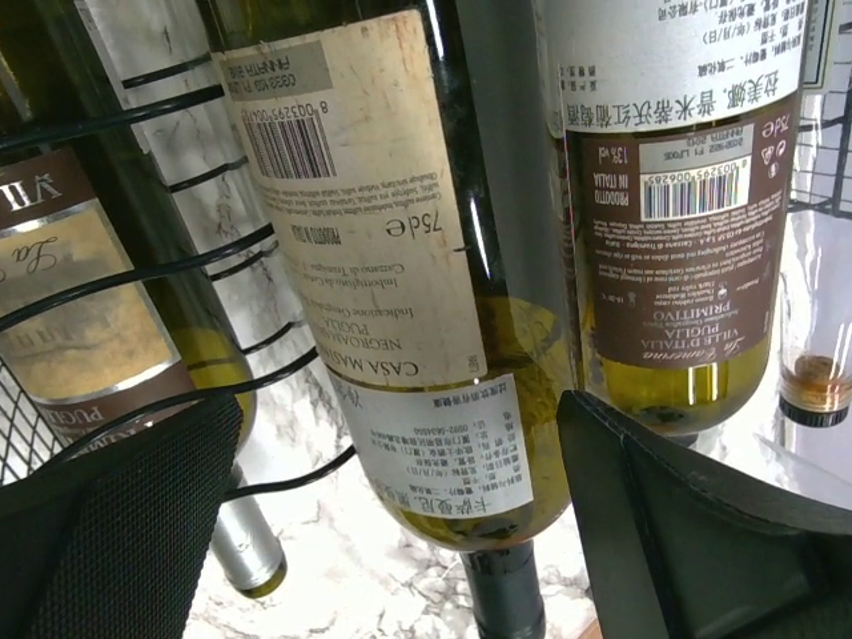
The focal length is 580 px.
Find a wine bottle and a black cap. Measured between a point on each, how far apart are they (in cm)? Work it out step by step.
Wine bottle: at (384, 105), depth ≈ 10.4 cm
Black cap: at (502, 578), depth ≈ 21.5 cm
Offset across the image ≈ 13.9 cm
Depth offset = 21.5 − 10.4 = 11.1 cm
Distance = √(offset across the image² + depth offset²) = √(13.9² + 11.1²) = 17.8 cm
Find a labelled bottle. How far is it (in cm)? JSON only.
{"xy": [39, 218], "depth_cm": 15.9}
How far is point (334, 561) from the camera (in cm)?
38.5
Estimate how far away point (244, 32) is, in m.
0.10
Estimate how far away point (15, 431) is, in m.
0.26
